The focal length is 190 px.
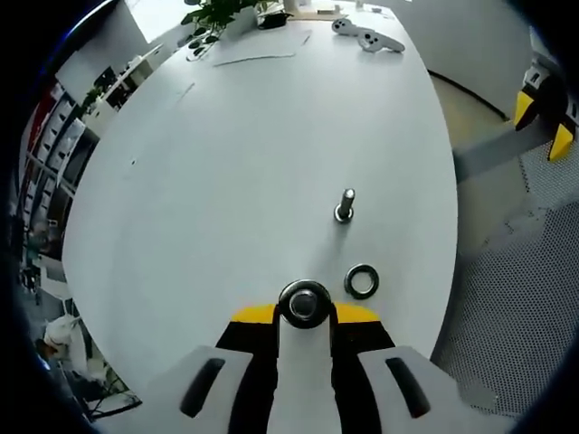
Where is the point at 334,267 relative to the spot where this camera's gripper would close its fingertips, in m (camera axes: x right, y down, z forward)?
(0.036, -0.002, 0.065)

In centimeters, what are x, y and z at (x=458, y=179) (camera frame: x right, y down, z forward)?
(23.7, -6.1, 21.3)

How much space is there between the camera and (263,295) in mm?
189

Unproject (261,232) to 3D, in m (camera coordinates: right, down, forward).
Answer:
(-0.044, 0.015, 0.208)

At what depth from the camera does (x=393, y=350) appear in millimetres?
55

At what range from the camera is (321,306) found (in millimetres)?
113

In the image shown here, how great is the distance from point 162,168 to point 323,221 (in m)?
0.290

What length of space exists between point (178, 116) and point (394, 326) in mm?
517

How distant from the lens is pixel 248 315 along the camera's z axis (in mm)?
91

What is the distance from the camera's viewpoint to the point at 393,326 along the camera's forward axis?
163 millimetres

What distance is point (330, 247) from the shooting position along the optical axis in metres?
0.196

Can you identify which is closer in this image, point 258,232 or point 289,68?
point 258,232

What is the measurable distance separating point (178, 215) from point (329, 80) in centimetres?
33.9

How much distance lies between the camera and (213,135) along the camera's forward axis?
266 millimetres

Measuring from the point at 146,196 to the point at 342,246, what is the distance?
326 mm

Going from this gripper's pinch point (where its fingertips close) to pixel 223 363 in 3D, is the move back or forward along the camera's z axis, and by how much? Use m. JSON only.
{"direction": "back", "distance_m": 0.072}

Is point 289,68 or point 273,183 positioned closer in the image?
point 273,183

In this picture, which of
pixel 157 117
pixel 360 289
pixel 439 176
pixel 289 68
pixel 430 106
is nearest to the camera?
pixel 360 289

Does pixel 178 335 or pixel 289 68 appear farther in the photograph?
pixel 289 68

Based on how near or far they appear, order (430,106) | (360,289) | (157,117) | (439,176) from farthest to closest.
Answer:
(157,117), (430,106), (439,176), (360,289)

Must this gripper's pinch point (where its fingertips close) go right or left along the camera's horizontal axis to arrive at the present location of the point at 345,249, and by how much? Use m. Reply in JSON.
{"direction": "right", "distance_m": 0.048}

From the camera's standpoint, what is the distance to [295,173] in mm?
226

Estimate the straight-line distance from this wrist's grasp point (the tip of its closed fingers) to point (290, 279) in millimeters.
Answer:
68

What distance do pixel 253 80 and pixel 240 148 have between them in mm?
193

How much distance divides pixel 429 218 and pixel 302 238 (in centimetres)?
15.2

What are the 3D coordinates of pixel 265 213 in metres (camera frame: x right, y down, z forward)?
(-0.041, -0.007, 0.215)

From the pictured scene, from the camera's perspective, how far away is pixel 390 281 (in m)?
0.178
